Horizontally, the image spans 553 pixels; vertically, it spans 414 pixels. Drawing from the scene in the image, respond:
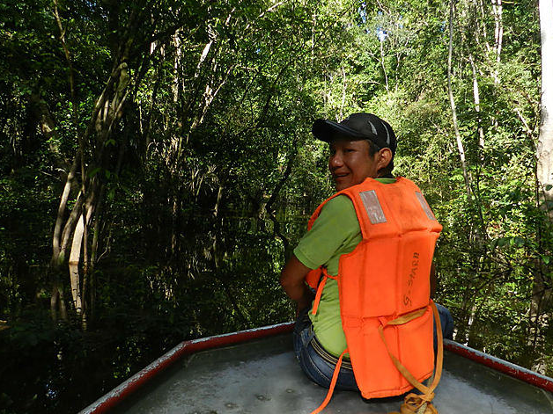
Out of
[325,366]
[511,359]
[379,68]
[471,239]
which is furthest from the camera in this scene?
[379,68]

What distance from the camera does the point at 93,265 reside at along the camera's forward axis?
22.6 feet

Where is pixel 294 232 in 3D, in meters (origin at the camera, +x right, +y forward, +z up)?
(0.65, 13.47, -0.89)

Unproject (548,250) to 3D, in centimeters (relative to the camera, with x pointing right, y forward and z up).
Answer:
(464, 638, -74)

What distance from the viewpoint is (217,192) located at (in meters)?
15.1

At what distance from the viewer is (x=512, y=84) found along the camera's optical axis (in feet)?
41.3

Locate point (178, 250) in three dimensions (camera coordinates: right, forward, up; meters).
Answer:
(-2.50, 9.66, -1.11)

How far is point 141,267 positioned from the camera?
7.66 metres

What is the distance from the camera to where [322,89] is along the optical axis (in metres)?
16.5

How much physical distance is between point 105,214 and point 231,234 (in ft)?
18.1

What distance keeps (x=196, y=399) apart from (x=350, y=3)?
1292 cm

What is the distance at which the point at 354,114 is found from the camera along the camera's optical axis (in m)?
2.09

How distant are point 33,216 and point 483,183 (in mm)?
12834

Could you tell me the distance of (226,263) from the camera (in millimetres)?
8890

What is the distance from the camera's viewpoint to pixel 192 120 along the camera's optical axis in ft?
40.7

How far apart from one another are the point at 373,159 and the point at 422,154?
50.8 feet

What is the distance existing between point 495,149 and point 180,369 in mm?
13086

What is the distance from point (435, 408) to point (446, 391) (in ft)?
1.38

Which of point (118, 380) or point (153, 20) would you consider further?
point (153, 20)

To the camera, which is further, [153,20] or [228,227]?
[228,227]

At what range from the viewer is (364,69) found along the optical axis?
1039 inches

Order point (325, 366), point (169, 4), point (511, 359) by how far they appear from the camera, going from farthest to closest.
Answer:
point (169, 4), point (511, 359), point (325, 366)

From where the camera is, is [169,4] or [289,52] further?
[289,52]
